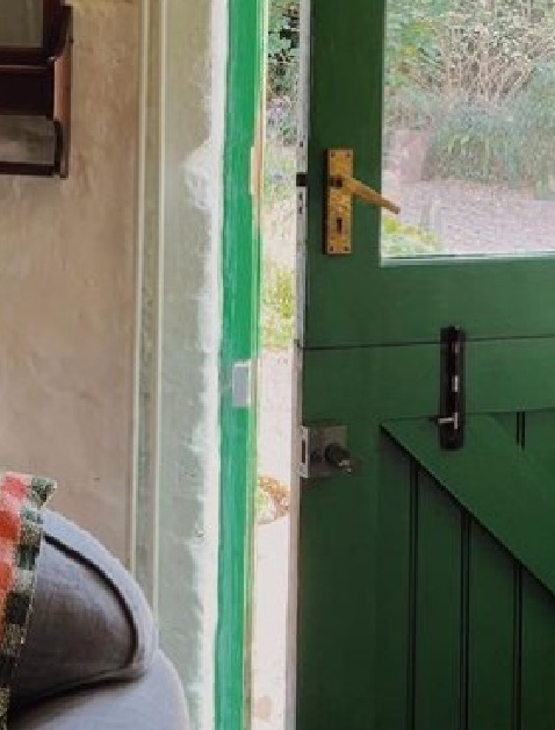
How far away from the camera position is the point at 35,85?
2.24m

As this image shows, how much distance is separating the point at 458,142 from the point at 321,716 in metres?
0.89

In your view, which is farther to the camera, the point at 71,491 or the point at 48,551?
the point at 71,491

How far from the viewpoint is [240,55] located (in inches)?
101

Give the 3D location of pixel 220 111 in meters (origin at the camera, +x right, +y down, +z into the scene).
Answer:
(-0.10, -0.45, 2.51)

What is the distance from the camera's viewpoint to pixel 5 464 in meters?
2.47

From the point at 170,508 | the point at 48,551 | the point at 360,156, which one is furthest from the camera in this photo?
the point at 170,508

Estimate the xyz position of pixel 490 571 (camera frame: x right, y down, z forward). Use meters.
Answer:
(0.33, 0.32, 2.25)

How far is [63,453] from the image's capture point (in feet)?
8.02

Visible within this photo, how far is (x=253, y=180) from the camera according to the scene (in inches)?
103

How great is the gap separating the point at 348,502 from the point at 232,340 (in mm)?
578

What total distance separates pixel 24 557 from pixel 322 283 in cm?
73

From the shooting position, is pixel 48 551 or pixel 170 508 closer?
pixel 48 551

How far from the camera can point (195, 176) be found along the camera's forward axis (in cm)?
241

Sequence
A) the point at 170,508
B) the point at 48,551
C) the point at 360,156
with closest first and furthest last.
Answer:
the point at 48,551
the point at 360,156
the point at 170,508

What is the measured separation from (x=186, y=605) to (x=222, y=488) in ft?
0.87

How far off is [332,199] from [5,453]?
2.51ft

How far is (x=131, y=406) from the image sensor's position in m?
2.42

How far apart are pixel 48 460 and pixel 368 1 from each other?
95cm

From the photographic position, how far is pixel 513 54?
7.20 feet

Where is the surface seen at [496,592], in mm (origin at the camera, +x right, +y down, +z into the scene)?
(338, 349, 2255)

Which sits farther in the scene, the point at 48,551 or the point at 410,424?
the point at 410,424

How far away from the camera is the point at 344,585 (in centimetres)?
217
